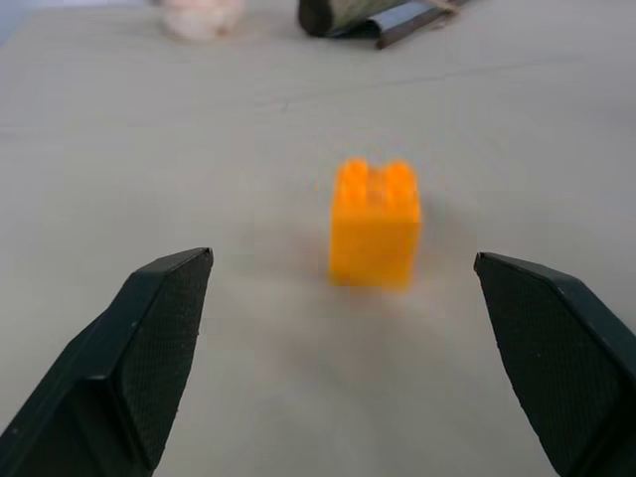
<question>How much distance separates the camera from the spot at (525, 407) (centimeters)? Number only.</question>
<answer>7.7</answer>
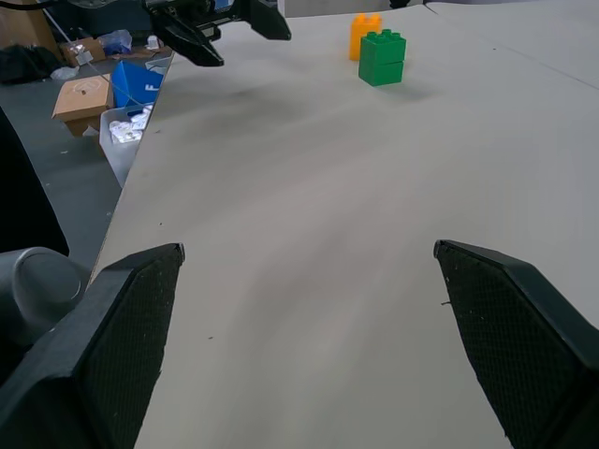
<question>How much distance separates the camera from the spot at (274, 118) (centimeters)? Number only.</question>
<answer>30.2</answer>
